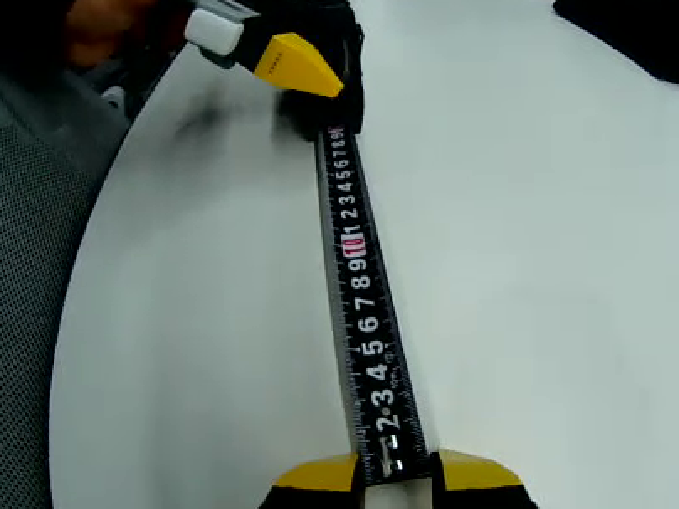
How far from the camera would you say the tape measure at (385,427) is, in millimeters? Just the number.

116

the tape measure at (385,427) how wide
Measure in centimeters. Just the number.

2.4

